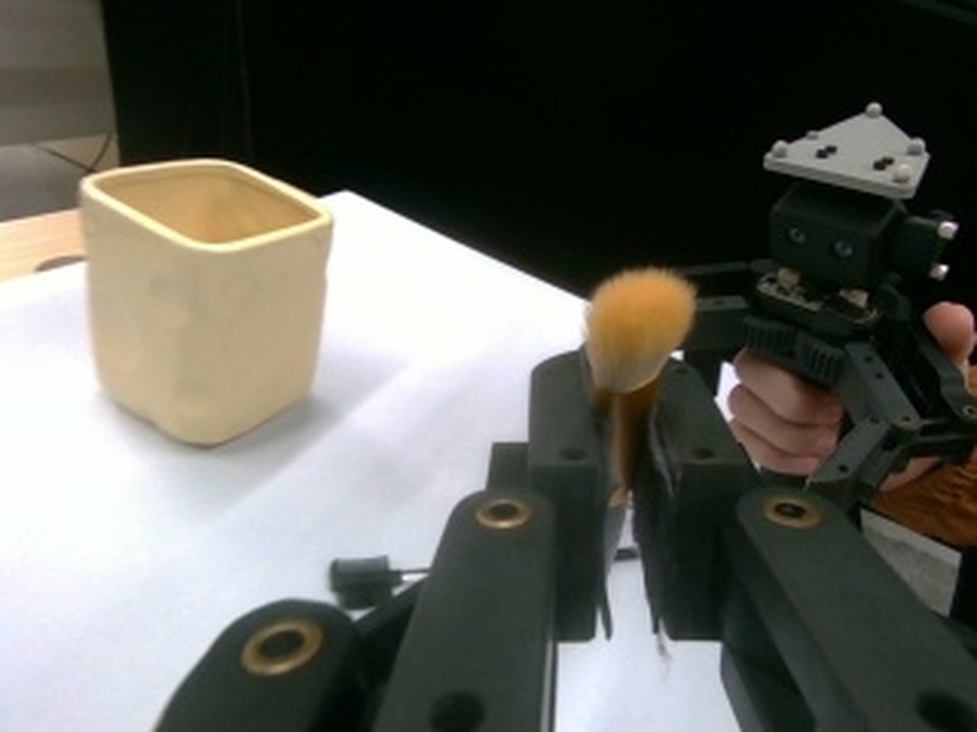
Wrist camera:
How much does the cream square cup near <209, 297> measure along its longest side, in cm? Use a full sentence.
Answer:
Measured along its longest side, the cream square cup near <209, 297> is about 13.9 cm.
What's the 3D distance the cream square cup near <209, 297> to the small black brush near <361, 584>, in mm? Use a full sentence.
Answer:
The Euclidean distance from the cream square cup near <209, 297> to the small black brush near <361, 584> measures 135 mm.
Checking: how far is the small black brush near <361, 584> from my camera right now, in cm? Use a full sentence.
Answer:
The z-distance from the camera to the small black brush near <361, 584> is 28.0 cm.
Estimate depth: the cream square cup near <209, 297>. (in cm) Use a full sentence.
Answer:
The camera sees the cream square cup near <209, 297> at a depth of 27.0 cm.
